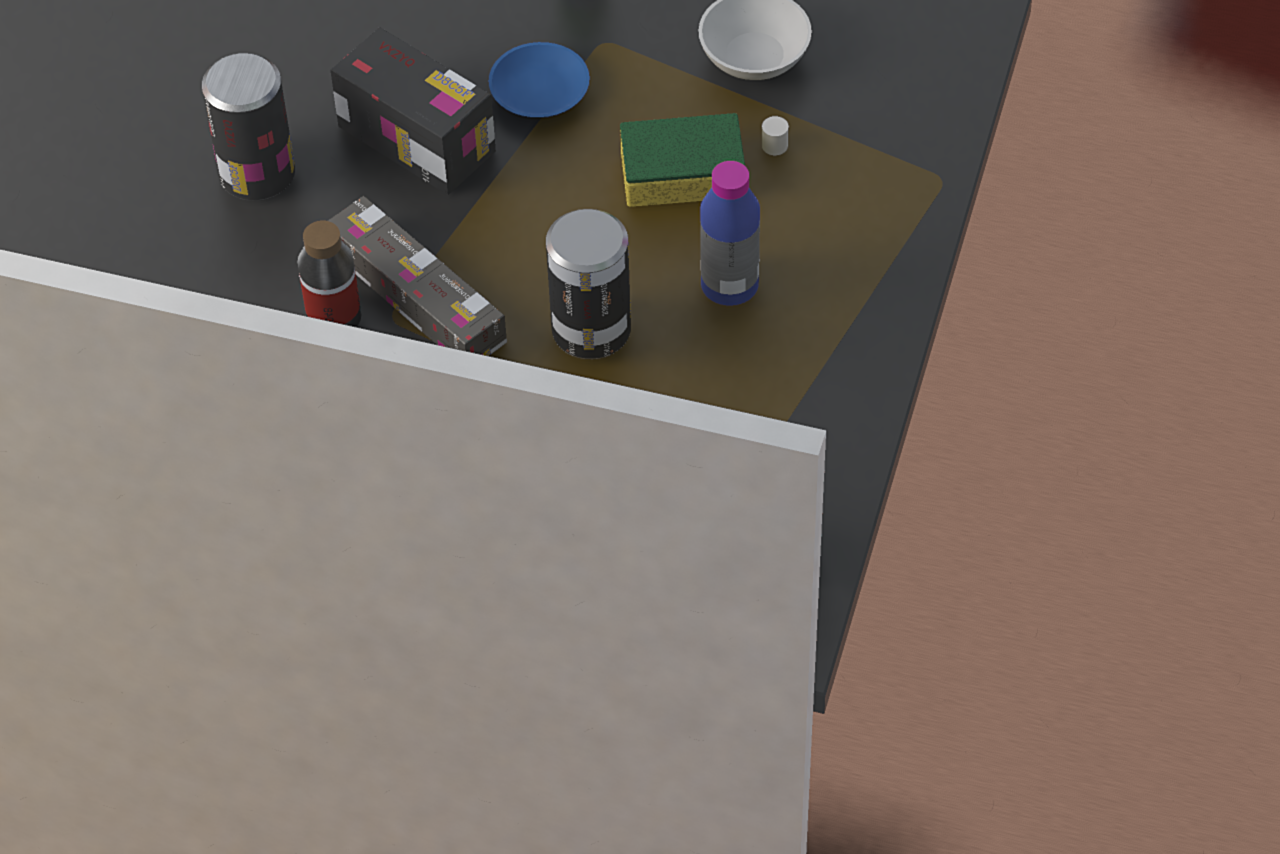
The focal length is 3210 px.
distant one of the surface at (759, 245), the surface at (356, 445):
The surface at (759, 245).
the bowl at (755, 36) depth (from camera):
2.86 meters.
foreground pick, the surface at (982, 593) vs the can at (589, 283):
The can at (589, 283).
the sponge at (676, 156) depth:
2.73 meters.
